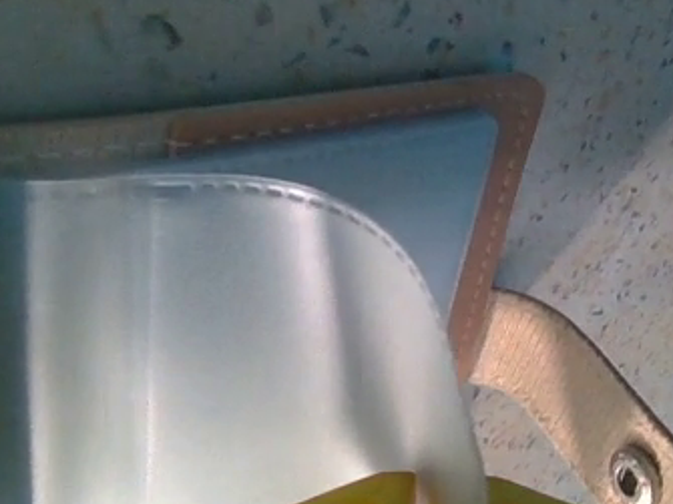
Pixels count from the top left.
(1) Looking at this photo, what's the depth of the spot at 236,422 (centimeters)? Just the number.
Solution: 10.5
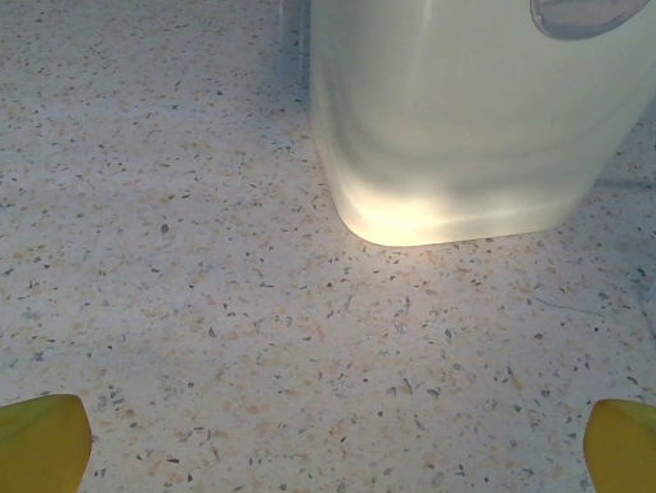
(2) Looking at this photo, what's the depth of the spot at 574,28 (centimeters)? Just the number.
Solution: 14.7
